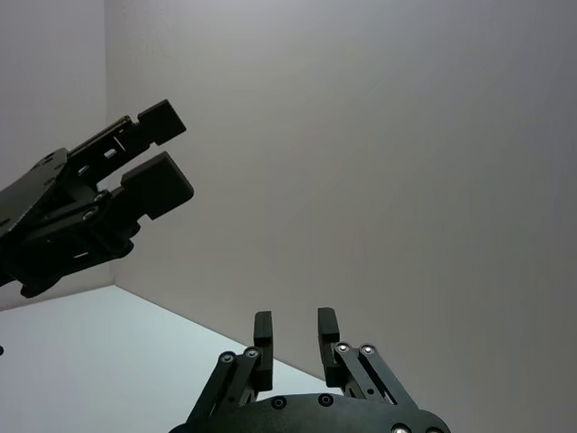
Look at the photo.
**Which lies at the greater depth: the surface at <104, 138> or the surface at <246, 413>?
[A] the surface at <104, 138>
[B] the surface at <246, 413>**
[A]

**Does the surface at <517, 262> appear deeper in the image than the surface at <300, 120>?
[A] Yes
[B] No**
[B]

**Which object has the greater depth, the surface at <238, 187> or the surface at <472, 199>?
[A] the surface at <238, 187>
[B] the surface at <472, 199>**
[A]

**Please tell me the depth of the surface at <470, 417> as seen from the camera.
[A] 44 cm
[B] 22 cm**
[A]

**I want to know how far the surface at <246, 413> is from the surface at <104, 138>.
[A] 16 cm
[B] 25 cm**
[A]

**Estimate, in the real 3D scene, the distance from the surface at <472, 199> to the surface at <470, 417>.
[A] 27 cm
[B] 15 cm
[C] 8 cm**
[A]

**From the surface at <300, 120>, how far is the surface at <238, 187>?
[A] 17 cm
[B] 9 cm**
[A]

